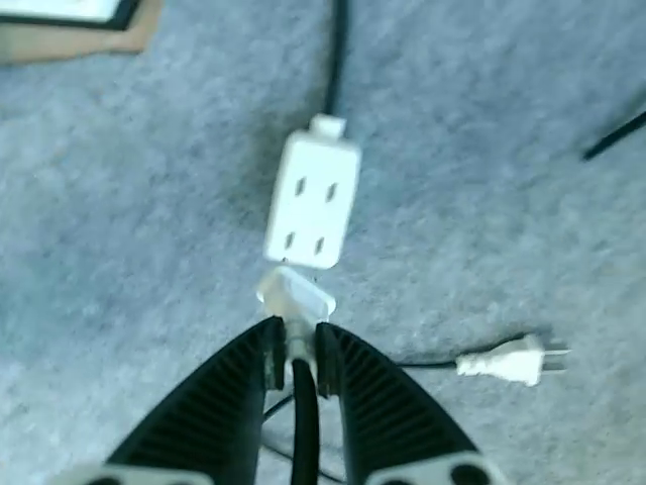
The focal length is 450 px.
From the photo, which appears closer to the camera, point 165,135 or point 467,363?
point 165,135

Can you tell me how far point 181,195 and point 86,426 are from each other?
14.7 centimetres

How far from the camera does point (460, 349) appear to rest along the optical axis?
227 mm

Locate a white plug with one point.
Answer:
(296, 293)

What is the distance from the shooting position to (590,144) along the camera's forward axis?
0.608 feet

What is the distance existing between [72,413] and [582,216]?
26.8 centimetres

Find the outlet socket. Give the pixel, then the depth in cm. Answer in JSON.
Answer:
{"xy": [311, 197], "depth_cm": 17.2}

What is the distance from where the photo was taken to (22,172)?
0.602ft

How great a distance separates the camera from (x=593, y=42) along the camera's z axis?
0.17 m

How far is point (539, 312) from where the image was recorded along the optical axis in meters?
0.22

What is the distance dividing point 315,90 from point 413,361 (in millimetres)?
139

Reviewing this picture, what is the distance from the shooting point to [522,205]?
195 millimetres

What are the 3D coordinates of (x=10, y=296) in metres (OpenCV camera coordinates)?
(-0.148, 0.024, 0.208)

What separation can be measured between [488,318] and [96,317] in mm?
185

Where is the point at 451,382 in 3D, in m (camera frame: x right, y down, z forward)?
(0.061, 0.072, 0.236)

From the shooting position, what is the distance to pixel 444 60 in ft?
0.56

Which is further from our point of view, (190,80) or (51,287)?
(51,287)

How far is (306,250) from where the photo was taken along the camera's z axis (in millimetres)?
181

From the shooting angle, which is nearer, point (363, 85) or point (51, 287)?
point (363, 85)
